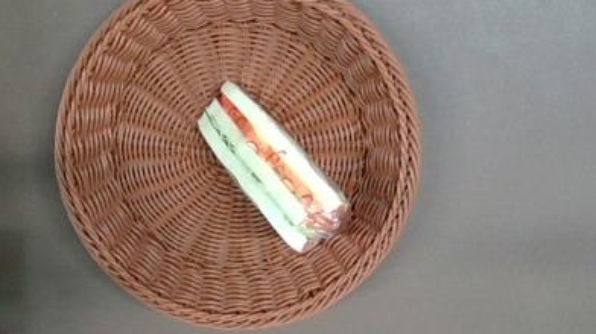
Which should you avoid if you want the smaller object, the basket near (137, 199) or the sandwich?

The basket

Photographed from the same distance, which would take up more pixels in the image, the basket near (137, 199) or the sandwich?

The basket

